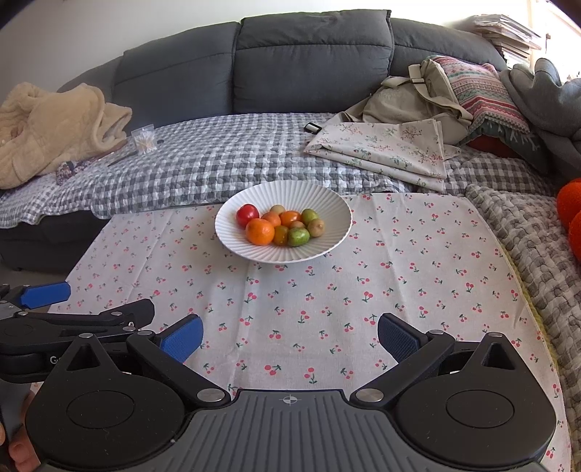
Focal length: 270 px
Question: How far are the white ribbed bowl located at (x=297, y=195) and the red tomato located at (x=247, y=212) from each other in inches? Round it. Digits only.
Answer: 4

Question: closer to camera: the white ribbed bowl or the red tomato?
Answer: red tomato

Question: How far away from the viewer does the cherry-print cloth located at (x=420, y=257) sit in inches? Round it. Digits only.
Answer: 15

